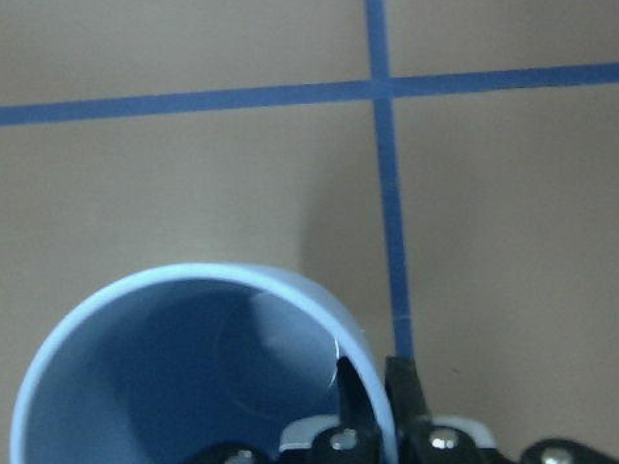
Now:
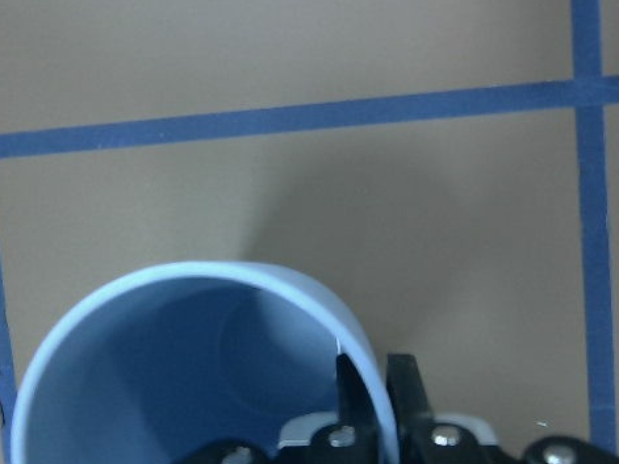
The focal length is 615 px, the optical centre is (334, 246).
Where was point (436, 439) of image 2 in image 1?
on the gripper
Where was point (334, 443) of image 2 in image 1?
on the gripper
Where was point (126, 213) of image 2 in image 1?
[47, 172]
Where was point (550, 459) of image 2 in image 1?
on the gripper
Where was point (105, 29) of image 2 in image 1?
[33, 34]
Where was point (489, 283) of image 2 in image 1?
[313, 225]
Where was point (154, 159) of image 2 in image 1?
[68, 132]
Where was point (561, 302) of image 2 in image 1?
[364, 240]
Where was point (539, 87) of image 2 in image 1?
[346, 84]
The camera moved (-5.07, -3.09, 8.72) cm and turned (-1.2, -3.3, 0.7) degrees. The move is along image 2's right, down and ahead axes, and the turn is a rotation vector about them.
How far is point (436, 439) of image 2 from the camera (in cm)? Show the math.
Match in image 1: it moves with the camera, so can't triangulate
Depth by eye ≈ 11.7 cm
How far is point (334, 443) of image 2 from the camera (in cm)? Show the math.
Match in image 1: it moves with the camera, so can't triangulate
Depth by eye ≈ 11.5 cm
